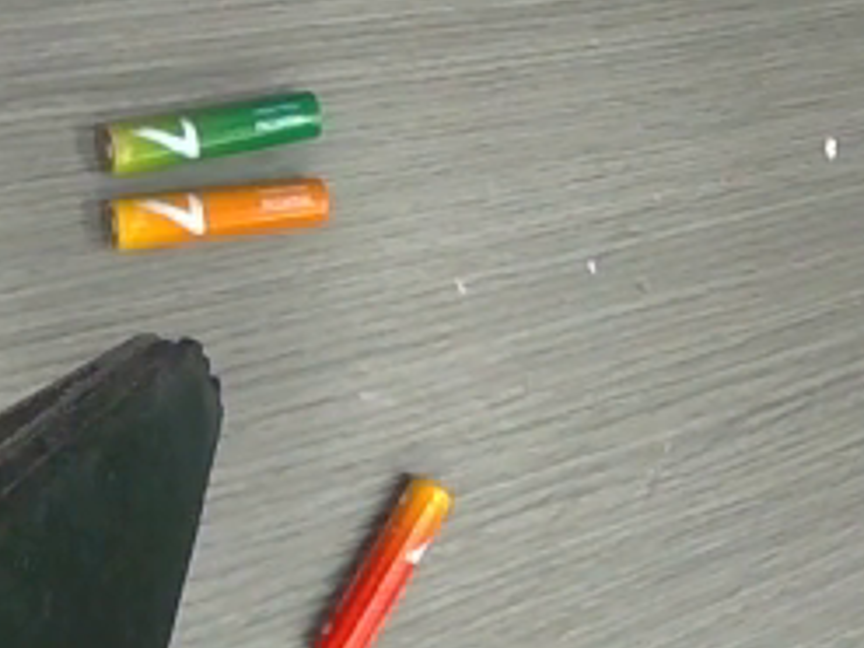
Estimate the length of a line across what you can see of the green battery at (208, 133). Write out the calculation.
Real size ≈ 4.3 cm
Edges: (102, 153), (319, 114)
Apparent size = √((319 - 102)² + (153 - 114)²) = 220 px
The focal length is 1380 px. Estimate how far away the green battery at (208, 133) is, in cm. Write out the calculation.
Depth = focal length · real size / apparent size = 1380 · 4.3 / 220 = 27.0 cm
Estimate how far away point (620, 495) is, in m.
0.332
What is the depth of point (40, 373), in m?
0.261
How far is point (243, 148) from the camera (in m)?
0.275
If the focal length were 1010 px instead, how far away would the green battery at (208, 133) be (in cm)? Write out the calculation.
Depth = focal length · real size / apparent size = 1010 · 4.3 / 220 = 19.7 cm
